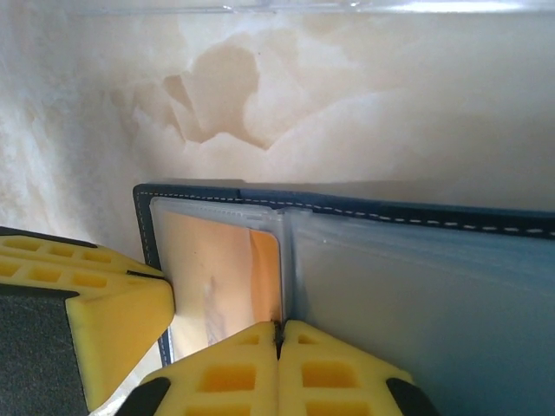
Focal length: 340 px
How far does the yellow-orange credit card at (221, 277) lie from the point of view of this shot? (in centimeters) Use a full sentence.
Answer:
From the viewpoint of this photo, the yellow-orange credit card at (221, 277) is 10.5 centimeters away.
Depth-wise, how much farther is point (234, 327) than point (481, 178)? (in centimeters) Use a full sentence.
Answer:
Behind point (481, 178), at a greater camera distance, sits point (234, 327), by 4.5 centimeters.
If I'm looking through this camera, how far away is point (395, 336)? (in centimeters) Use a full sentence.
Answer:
The distance between the camera and point (395, 336) comes out to 7.6 centimeters.
